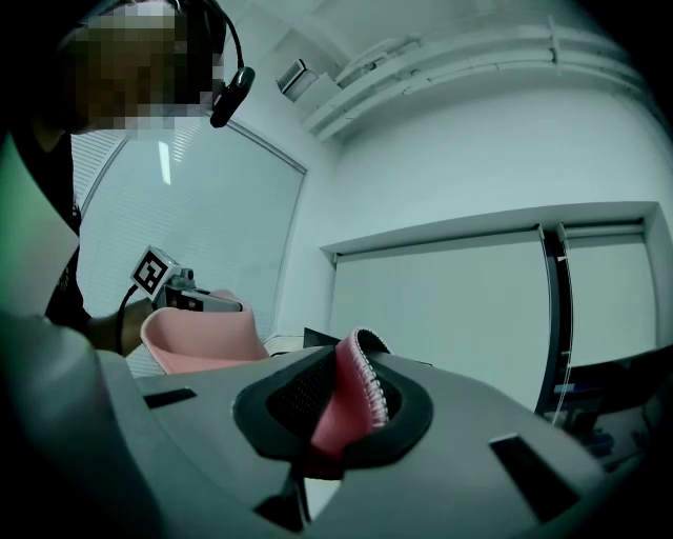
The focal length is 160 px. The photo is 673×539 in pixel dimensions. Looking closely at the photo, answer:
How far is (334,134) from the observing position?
1.470 m

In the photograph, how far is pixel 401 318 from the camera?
816 mm

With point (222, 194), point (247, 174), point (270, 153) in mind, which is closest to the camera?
point (222, 194)

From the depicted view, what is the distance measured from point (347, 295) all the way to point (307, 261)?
1.223ft

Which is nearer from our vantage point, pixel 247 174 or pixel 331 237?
pixel 247 174

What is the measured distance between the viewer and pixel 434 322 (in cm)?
69.4

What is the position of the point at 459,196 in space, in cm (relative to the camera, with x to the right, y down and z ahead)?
(58.2, -34.5, 61.5)

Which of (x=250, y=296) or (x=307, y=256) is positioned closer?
(x=250, y=296)

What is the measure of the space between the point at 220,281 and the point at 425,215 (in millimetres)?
1096

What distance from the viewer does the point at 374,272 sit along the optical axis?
3.308 feet

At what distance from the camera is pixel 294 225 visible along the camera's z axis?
3.471ft

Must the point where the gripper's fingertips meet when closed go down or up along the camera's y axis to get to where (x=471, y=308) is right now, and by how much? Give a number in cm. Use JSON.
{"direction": "down", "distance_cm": 13.6}

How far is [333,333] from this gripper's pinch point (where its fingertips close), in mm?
1085

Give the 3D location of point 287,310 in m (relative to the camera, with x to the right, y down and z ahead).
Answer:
(-0.321, 0.268, 0.971)

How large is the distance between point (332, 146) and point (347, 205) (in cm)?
86.9

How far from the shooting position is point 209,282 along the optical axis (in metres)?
0.668

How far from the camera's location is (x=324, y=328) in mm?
1179

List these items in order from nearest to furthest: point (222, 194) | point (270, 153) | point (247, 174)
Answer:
point (222, 194), point (247, 174), point (270, 153)

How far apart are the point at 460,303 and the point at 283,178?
1334mm

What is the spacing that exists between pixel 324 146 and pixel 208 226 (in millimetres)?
1296

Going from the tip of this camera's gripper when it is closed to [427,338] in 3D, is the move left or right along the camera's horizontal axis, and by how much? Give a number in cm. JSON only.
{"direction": "right", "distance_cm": 45.5}

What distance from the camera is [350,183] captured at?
1194mm

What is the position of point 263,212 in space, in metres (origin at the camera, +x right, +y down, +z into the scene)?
(-0.467, -0.351, 0.913)

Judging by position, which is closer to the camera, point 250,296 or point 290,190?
point 250,296

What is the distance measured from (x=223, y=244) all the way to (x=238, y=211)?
8.55 inches

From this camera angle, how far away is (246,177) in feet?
2.733

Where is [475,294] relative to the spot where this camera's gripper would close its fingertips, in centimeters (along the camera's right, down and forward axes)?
(64.9, 6.9, 49.0)
